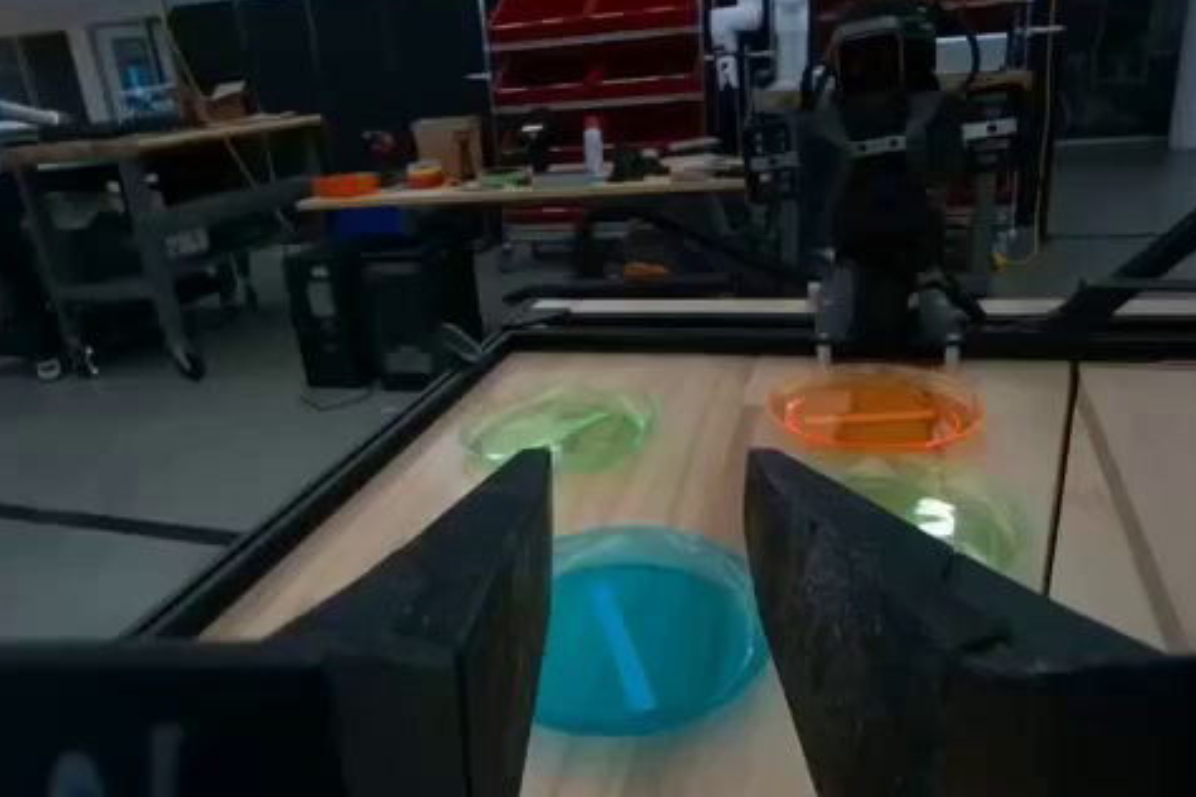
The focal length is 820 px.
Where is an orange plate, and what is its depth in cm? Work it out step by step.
Pixel: (889, 409)
Edges: (768, 409), (980, 409)
Span in pixels = 980 - 768 = 212 px
Actual span ≈ 15.7 cm
Distance from the camera = focal length * actual span / span in pixels = 820 * 15.7 / 212 = 60.7 cm
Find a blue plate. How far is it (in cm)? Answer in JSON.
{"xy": [659, 646], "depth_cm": 40.0}
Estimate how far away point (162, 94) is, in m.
4.587
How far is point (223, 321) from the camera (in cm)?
459.0
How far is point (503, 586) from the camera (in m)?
0.070
